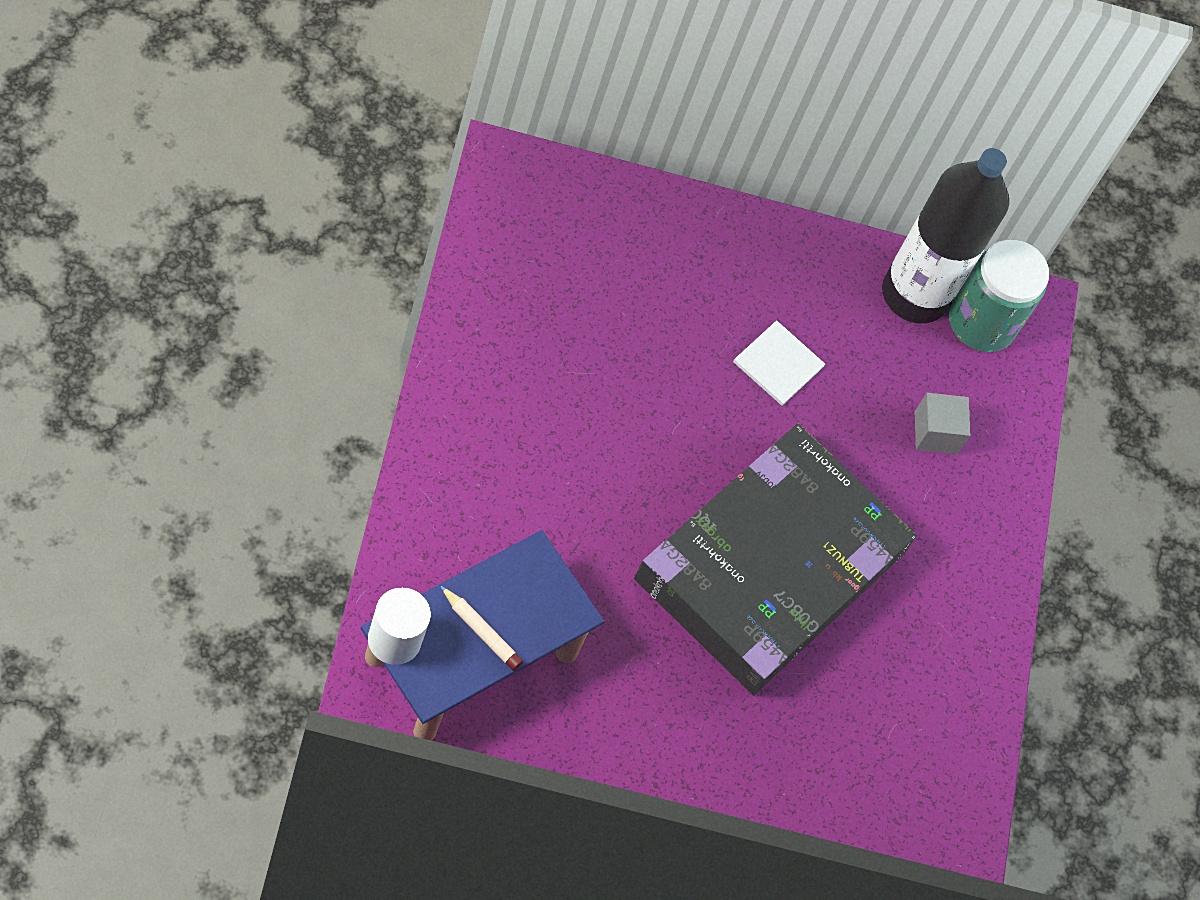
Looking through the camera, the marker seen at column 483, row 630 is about 3.02 m away.
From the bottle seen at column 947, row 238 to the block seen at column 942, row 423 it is 0.22 m.
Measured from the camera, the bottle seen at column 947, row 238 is 3.26 m away.
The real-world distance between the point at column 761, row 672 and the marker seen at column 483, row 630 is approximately 0.33 m.
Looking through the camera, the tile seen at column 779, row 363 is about 3.36 m away.
